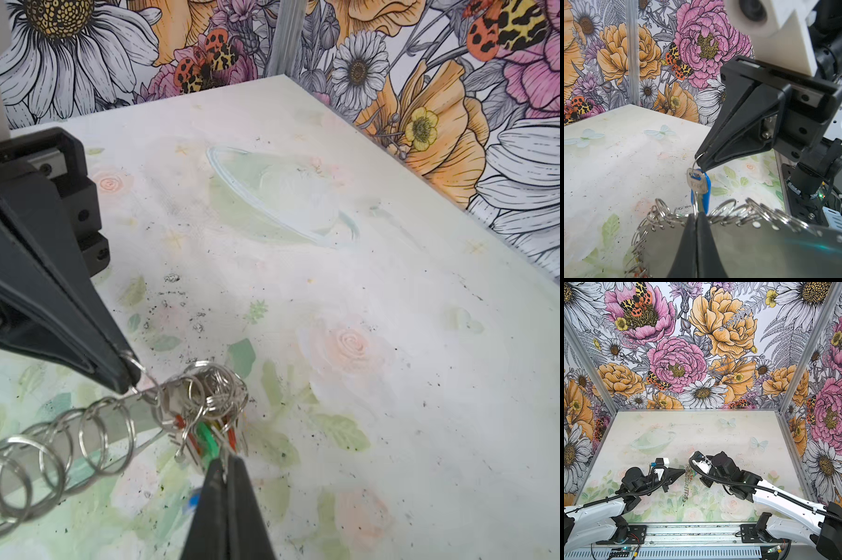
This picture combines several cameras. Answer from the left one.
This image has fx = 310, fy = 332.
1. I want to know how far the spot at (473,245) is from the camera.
51.6 centimetres
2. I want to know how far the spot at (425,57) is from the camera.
56.9 centimetres
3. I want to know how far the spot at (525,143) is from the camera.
51.4 centimetres
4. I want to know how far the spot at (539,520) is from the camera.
31.1 centimetres
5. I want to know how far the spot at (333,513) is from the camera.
26.6 centimetres
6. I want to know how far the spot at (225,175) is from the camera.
48.9 centimetres
